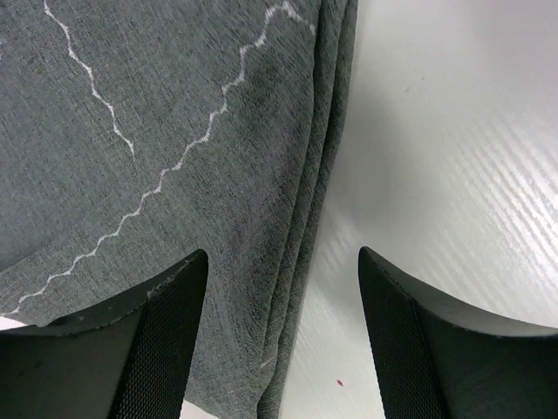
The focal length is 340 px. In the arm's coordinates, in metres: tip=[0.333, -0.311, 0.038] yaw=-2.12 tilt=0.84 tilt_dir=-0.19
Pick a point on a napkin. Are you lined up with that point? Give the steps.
Napkin: at (158, 140)
Spot straight below the gripper: (281, 253)
Offset right in the picture ≈ -0.072 m
Offset up in the picture ≈ 0.053 m
Picture right, in the arm's axes = (cos(yaw), sin(yaw)) = (cos(-2.12), sin(-2.12)) = (-0.522, -0.853)
Picture up, in the arm's axes = (-sin(yaw), cos(yaw)) = (0.853, -0.522)
Move = offset right × picture right + offset up × picture up = -0.072 × (-0.522, -0.853) + 0.053 × (0.853, -0.522) = (0.083, 0.034) m
Target = tip + move = (0.333, -0.311) + (0.083, 0.034) = (0.416, -0.277) m
Length of the move = √(0.083² + 0.034²) = 0.090 m
Lined up (within 0.02 m)? 0.090 ≥ 0.02, so no
